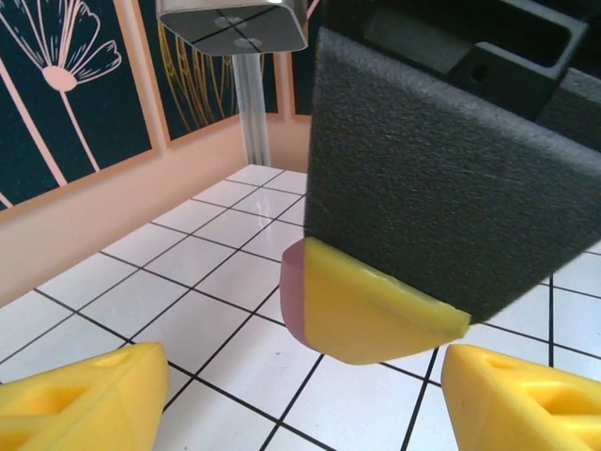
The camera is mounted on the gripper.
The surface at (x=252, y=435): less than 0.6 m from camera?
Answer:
yes
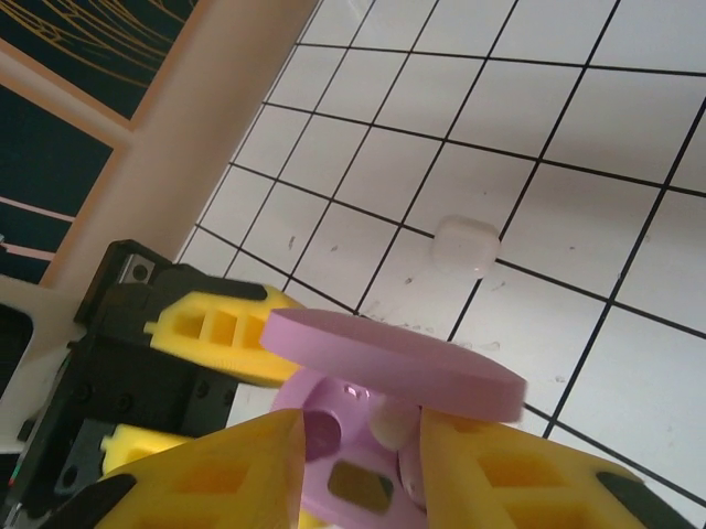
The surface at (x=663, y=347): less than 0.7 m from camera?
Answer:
yes
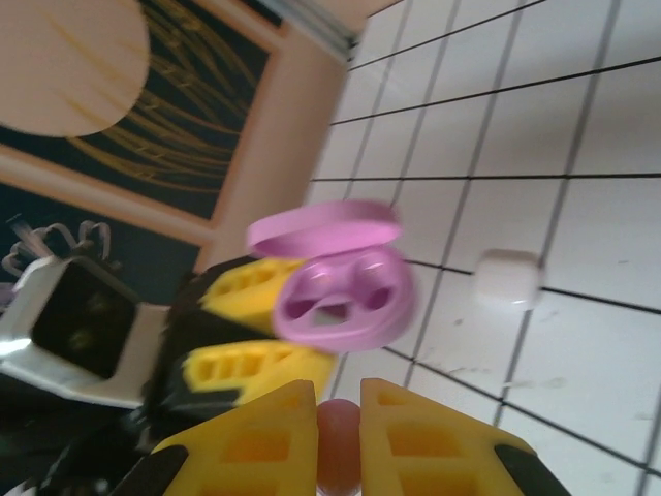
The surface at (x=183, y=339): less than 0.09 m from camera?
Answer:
no
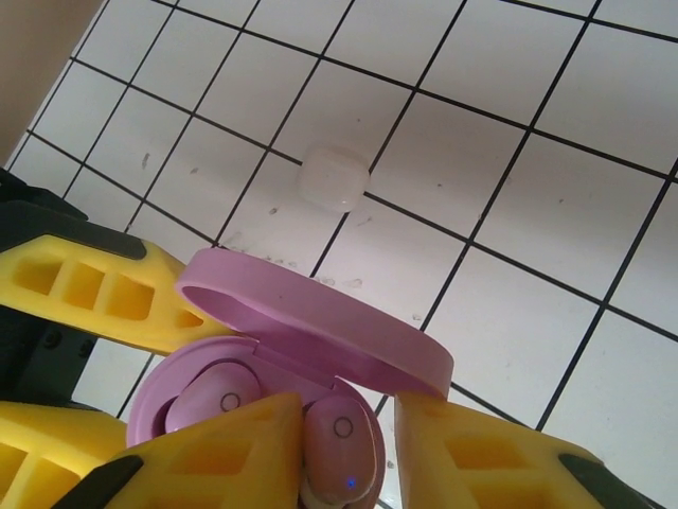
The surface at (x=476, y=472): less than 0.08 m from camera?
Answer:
yes
